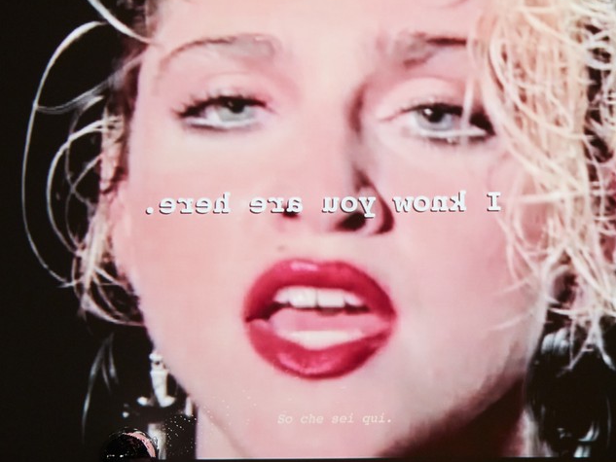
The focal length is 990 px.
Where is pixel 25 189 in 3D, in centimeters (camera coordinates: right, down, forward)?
(-200, -29, 711)

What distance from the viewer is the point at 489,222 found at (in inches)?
273

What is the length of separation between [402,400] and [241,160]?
2021mm

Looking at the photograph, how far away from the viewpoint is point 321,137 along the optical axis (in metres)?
7.04

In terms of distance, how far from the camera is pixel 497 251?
6.90 meters

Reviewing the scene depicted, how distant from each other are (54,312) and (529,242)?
3364 mm

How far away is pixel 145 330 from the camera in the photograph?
692 cm

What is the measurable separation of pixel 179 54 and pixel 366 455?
10.3ft

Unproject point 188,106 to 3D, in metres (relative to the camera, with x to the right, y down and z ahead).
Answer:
(-0.84, -0.87, 7.13)

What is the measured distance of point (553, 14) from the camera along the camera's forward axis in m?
7.18

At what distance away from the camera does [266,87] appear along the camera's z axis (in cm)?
712

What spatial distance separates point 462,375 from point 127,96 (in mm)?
3075

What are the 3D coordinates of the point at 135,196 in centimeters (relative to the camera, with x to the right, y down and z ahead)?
(-121, -23, 704)

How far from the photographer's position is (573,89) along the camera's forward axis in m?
7.09

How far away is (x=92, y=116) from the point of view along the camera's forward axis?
7.16m

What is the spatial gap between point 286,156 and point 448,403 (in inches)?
81.3

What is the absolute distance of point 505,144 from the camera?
7.01 m

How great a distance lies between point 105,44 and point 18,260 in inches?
65.3
